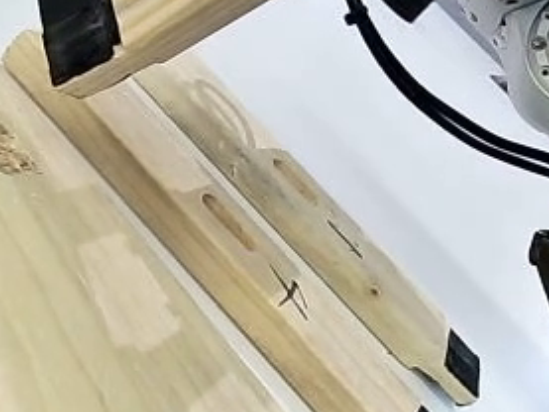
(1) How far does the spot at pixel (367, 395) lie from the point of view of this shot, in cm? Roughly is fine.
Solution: 23
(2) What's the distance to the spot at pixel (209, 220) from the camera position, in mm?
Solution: 235
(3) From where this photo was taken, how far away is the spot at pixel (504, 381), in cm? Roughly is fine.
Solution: 36
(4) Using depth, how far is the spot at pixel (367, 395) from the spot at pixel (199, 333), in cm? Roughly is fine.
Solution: 8
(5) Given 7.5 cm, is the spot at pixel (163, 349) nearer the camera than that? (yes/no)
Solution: no
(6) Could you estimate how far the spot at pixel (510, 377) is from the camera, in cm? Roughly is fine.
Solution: 36
